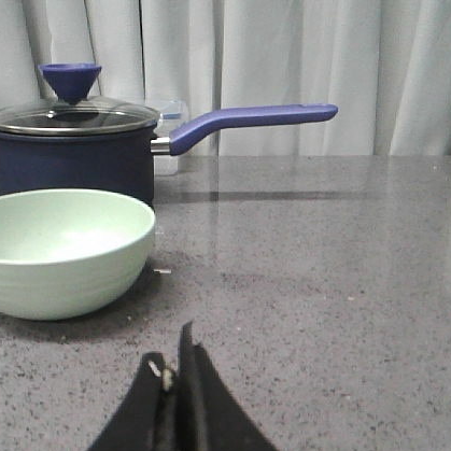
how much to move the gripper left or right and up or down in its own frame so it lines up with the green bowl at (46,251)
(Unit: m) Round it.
Left by 0.09 metres / down by 0.07 metres.

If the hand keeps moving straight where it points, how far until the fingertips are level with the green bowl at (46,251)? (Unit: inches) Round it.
11 inches.

